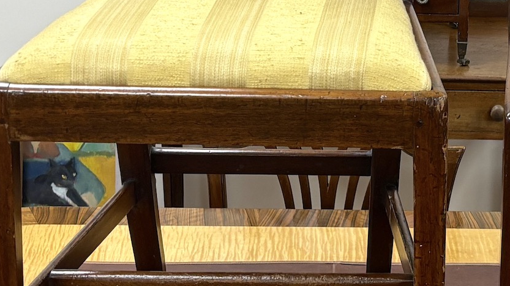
[request] I'd like the distance from the camera to the drop-in seat cushion at (228, 38).
[reply] 1.79 meters
